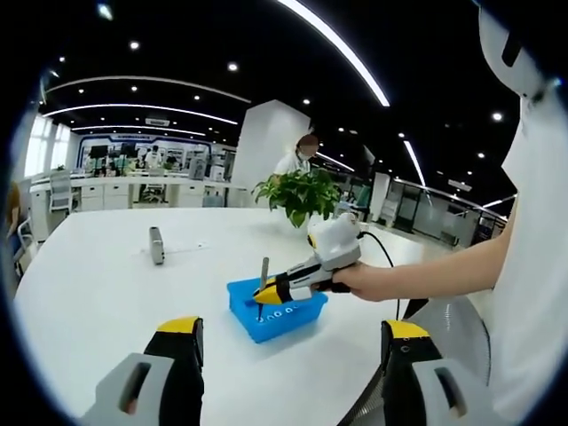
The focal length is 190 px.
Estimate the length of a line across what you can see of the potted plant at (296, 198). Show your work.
Physical span ~ 33.4 cm
Opposite edges: (269, 207), (337, 185)
Apparent span = sqrt((337 - 269)**2 + (207 - 185)**2) = 71 px
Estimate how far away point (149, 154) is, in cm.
372.3
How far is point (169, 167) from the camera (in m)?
4.286
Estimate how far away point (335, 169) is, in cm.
507.7
